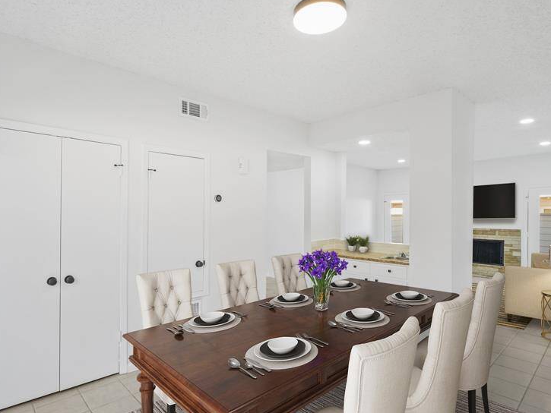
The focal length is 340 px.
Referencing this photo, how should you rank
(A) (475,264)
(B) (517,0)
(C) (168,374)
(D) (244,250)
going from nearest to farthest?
1. (C) (168,374)
2. (B) (517,0)
3. (D) (244,250)
4. (A) (475,264)

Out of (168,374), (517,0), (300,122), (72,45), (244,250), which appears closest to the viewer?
(168,374)

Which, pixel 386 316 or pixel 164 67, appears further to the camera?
pixel 164 67

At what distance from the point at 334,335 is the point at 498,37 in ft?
8.02

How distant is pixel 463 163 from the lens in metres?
3.70

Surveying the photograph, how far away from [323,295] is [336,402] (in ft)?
3.28

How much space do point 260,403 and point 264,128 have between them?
3535 mm

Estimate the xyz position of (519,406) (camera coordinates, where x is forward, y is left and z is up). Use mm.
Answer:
(2535, -1793, -1479)

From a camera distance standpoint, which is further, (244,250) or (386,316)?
(244,250)

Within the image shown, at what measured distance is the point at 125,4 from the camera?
2.11m

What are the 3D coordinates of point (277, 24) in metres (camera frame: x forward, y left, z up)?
(2.35, 0.00, 1.26)

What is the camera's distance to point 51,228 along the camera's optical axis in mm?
2582

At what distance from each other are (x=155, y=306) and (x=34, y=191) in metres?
1.36

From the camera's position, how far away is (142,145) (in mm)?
3105

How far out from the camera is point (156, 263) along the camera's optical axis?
3.17 m

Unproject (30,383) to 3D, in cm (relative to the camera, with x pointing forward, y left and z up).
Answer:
(246, 186, -134)

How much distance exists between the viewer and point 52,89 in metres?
2.63

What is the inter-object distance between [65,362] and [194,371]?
1.96m

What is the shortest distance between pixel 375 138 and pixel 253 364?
3.99 metres

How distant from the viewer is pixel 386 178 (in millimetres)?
9383

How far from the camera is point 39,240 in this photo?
2520 millimetres

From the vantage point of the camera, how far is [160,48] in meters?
2.66

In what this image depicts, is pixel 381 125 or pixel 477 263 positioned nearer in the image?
pixel 381 125
